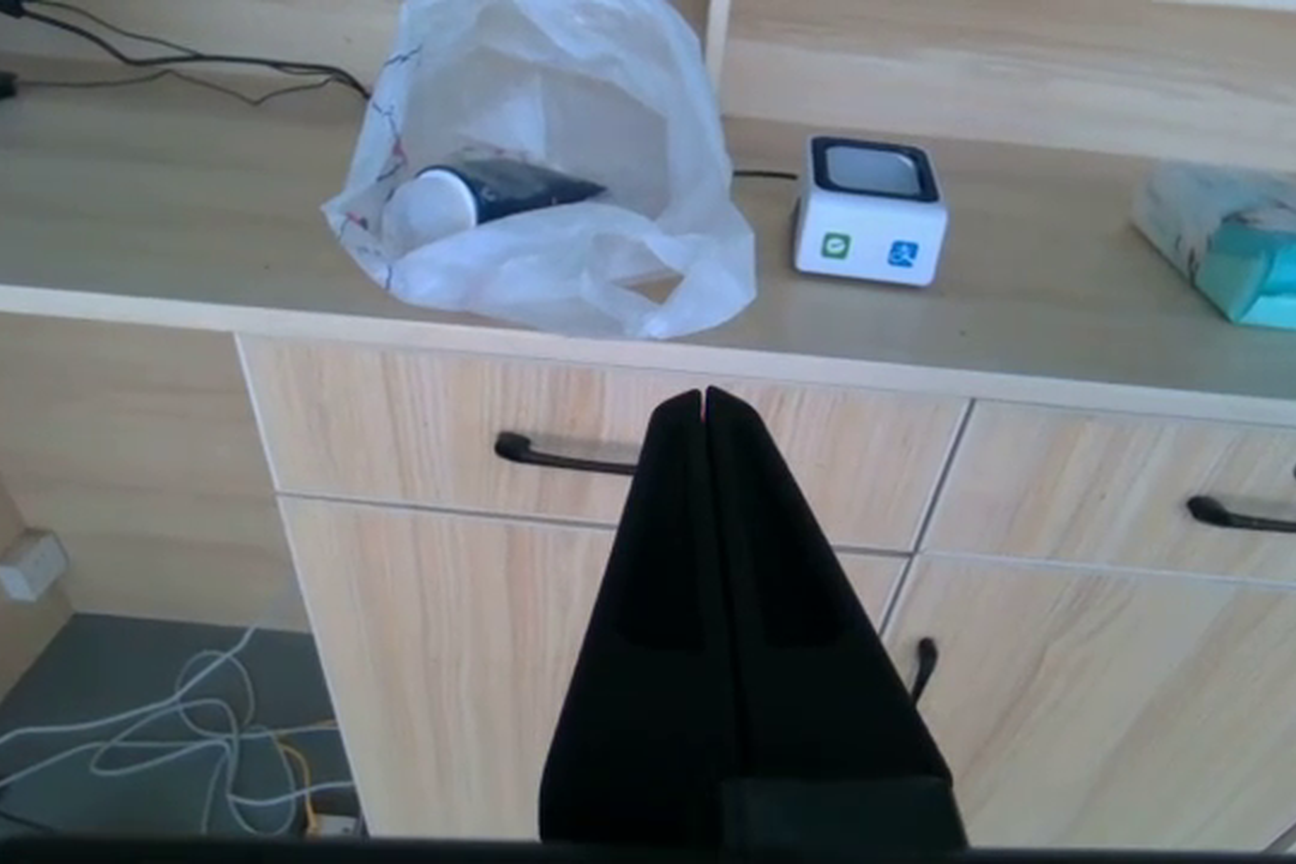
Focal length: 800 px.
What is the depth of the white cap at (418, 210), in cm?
50.3
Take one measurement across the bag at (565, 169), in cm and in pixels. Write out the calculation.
Actual size ≈ 24.3 cm
Opposite edges: (351, 169), (730, 169)
Size in pixels = 730 − 351 = 379 px
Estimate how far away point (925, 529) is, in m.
0.548
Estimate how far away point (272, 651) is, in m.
1.374
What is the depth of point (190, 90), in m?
0.778
